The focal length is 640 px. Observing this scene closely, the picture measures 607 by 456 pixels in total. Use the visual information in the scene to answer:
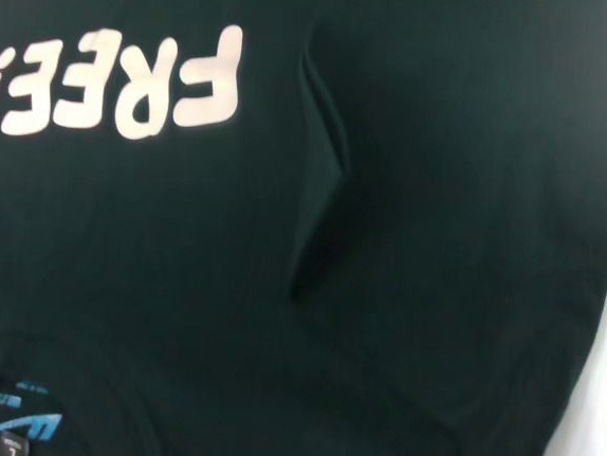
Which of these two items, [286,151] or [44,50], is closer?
[286,151]

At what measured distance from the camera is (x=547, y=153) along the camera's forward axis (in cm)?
21.6

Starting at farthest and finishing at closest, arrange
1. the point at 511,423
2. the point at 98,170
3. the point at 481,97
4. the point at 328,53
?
the point at 98,170, the point at 328,53, the point at 481,97, the point at 511,423

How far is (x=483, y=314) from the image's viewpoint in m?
0.210

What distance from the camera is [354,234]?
239 millimetres

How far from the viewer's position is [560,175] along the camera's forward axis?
21.2cm

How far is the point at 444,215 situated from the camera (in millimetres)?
226

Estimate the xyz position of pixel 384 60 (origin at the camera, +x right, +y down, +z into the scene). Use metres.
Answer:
(0.032, -0.066, 0.255)

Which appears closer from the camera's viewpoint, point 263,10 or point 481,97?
point 481,97

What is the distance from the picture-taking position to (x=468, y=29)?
0.797 feet

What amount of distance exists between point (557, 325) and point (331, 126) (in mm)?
113

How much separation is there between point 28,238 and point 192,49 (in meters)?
0.122

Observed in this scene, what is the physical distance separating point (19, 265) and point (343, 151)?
0.173 m

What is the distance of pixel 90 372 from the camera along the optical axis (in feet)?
0.899

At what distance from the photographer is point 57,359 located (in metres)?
0.284

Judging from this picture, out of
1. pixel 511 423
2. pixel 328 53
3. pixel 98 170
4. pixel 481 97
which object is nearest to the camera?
pixel 511 423

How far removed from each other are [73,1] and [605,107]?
0.279m

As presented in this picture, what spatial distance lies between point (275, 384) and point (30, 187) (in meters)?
0.175

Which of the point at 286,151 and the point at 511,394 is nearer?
the point at 511,394

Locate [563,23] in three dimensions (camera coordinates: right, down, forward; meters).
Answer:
(0.091, -0.072, 0.227)

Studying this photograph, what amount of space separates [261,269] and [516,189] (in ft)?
0.329

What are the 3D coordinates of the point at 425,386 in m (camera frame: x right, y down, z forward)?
(0.040, 0.053, 0.212)

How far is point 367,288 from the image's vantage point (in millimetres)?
231
